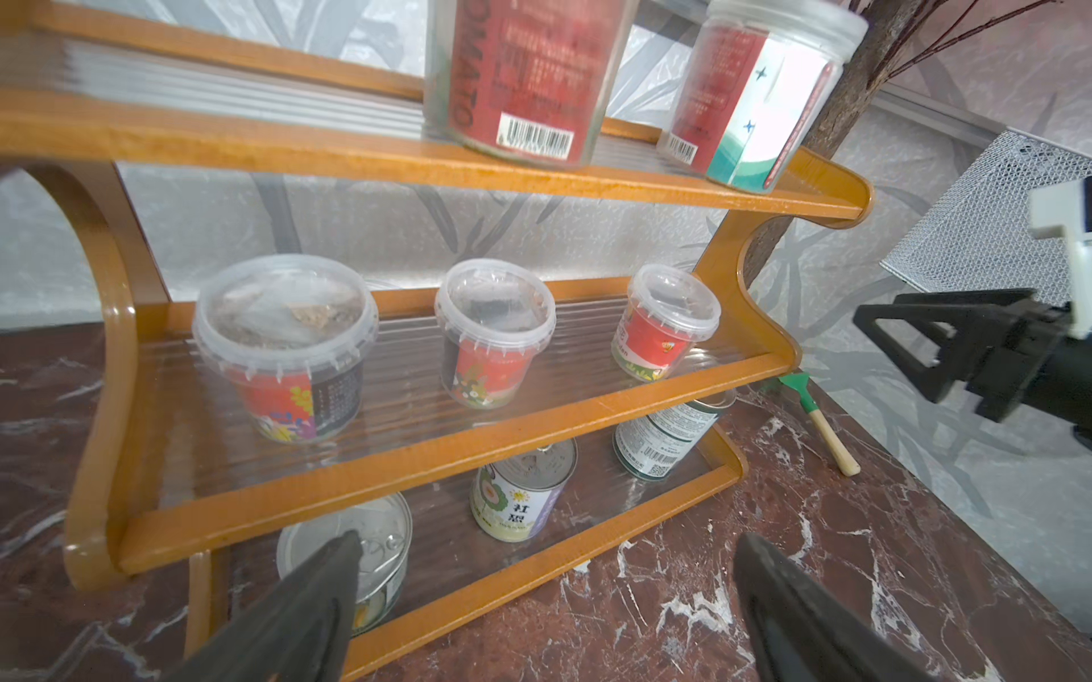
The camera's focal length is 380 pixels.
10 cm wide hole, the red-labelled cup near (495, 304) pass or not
yes
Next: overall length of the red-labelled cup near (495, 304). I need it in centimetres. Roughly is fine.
9 cm
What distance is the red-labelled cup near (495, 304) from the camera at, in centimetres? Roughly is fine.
22 cm
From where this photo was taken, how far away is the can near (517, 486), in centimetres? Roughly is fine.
27 cm
